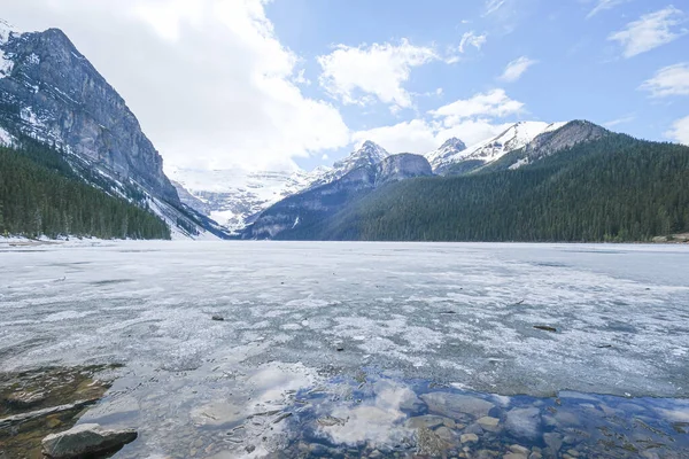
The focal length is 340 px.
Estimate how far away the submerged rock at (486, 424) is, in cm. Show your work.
Endpoints: (475, 421), (500, 425)
Real span ≈ 32.1 cm
Apparent span = √((500 − 475)² + (425 − 421)²) = 25 px
Distance from the camera = focal length × real span / apparent span = 340 × 32.1 / 25 = 436.6 cm
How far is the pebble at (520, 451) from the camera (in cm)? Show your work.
Endpoints: (509, 451), (530, 451)
Real span ≈ 23.7 cm
Apparent span = 530 − 509 = 21 px
Distance from the camera = focal length × real span / apparent span = 340 × 23.7 / 21 = 383.7 cm
